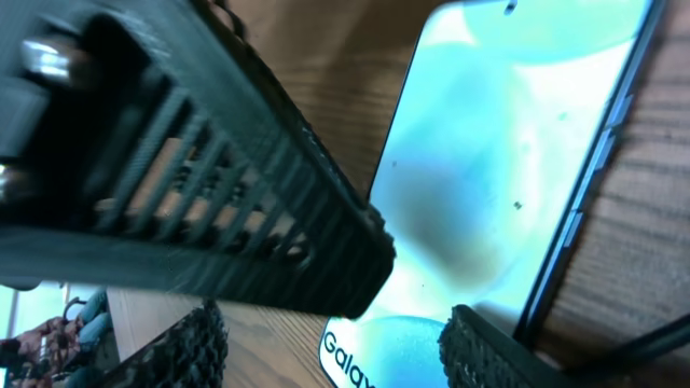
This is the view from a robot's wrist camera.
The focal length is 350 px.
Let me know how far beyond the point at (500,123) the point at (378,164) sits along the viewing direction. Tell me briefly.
Measured from the camera, the point at (378,164) sits behind the point at (500,123) by 3.9 cm.
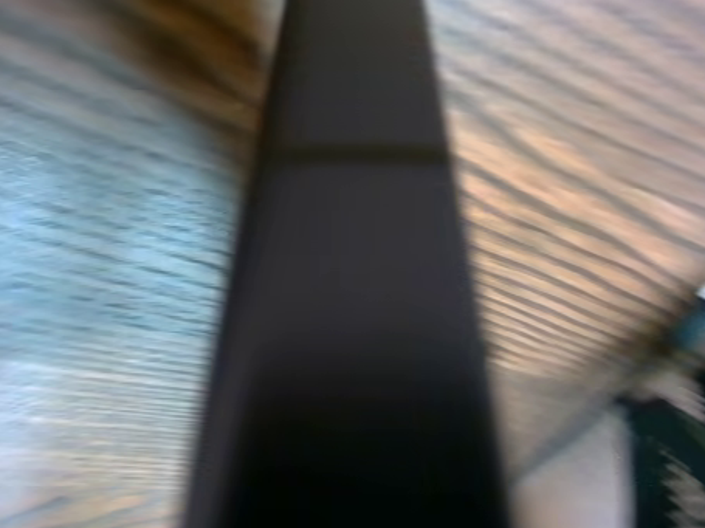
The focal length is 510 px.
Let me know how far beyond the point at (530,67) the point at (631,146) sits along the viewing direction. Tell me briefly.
Measured from the camera, the point at (631,146) sits behind the point at (530,67) by 2.4 cm.
